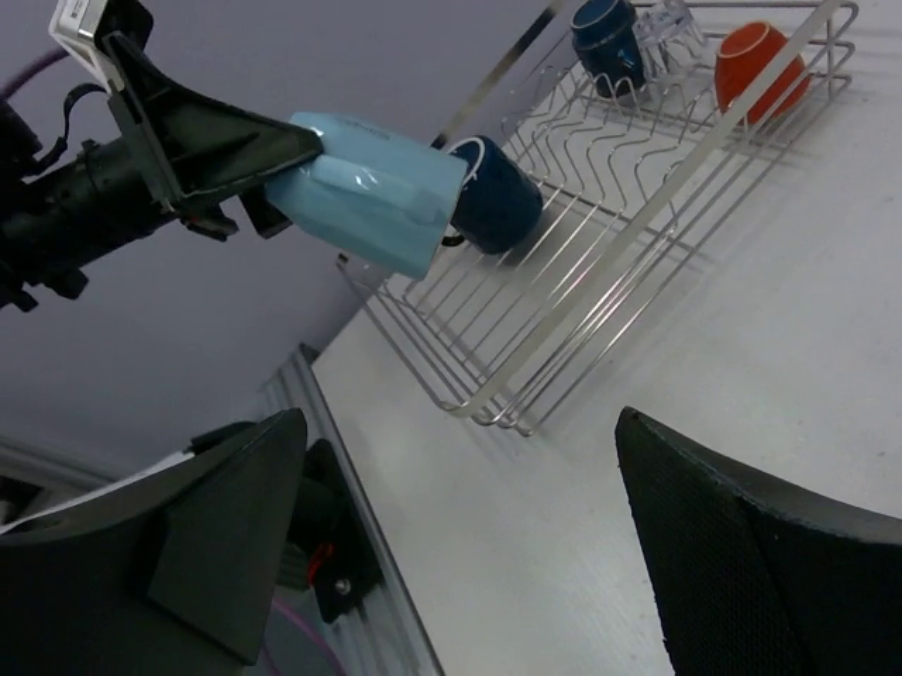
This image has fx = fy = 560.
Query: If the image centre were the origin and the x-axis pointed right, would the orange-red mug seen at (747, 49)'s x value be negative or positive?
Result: positive
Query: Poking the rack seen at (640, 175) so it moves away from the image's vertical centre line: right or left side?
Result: left
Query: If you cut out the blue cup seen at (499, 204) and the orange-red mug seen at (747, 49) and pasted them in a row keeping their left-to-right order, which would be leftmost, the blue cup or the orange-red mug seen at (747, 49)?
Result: the blue cup
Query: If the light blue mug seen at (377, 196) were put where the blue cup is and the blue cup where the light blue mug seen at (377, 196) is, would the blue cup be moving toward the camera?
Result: yes
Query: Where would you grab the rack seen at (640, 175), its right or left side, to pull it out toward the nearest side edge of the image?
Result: right
